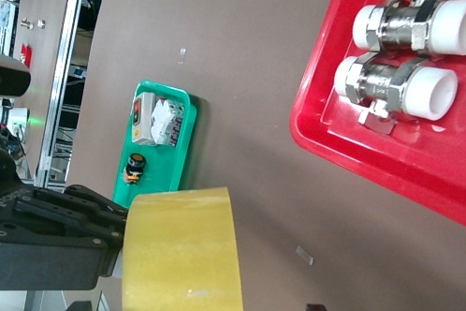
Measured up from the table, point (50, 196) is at 0.284 m.
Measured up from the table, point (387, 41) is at 0.043 m.
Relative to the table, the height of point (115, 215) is 0.247 m.
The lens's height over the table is 0.334 m.
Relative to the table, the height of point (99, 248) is 0.262 m.
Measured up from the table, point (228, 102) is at 0.000 m.
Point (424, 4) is 0.051 m above the table.
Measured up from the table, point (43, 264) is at 0.291 m.
